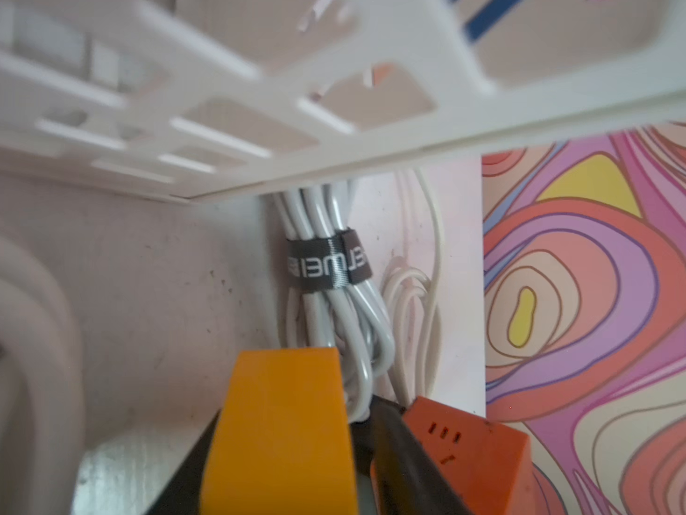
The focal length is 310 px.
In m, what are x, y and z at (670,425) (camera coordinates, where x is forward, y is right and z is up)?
(0.464, 0.416, -0.201)

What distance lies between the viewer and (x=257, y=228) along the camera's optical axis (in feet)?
0.45

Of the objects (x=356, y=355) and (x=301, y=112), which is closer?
(x=301, y=112)

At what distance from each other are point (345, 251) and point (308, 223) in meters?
0.02

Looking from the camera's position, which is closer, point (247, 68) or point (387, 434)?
point (247, 68)

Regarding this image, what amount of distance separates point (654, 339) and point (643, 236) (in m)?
0.13

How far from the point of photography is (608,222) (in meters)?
0.48

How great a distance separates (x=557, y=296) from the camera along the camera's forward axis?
518 mm

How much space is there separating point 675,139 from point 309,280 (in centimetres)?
54.8

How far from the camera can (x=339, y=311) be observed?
132mm

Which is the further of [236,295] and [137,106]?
[236,295]

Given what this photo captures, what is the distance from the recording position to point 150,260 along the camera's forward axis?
3.85 inches

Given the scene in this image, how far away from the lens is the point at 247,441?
6.6 cm

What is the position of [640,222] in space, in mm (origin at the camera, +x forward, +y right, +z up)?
(464, 388, 44)

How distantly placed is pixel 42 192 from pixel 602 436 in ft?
2.20

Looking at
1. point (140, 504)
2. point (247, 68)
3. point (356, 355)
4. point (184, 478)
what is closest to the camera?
point (247, 68)

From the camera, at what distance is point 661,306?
460 millimetres

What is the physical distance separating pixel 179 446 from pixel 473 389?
43.5 centimetres

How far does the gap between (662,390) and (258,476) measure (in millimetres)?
599

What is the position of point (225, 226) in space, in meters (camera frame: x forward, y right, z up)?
(0.124, -0.049, 0.012)

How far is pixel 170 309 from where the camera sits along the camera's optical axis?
10.4 centimetres

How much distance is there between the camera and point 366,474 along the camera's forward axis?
171mm

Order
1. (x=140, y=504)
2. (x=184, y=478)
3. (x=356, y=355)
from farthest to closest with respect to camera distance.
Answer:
(x=356, y=355)
(x=140, y=504)
(x=184, y=478)
